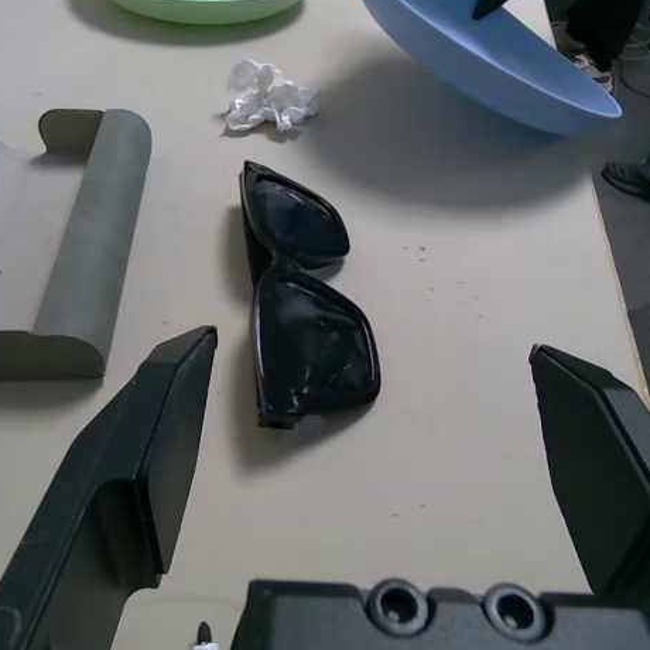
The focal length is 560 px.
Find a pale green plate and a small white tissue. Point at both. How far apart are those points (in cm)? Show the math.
Pale green plate: at (194, 4), depth ≈ 39.1 cm
Small white tissue: at (272, 98), depth ≈ 34.6 cm
Difference across the image ≈ 10.4 cm
Depth difference = 39.1 - 34.6 = 4.5 cm
Straight-line distance = √(difference across the image² + depth difference²) = √(10.4² + 4.5²) = 11.3 cm
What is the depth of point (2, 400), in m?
0.202
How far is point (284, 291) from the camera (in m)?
0.218
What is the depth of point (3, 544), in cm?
17.1
